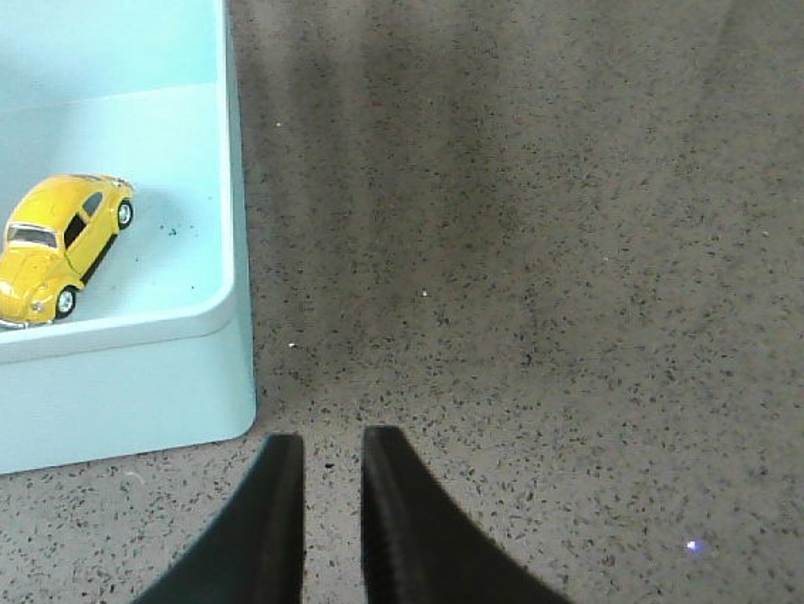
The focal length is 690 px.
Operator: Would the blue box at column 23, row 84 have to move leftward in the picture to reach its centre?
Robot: No.
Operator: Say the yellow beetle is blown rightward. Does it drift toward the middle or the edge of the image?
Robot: The middle.
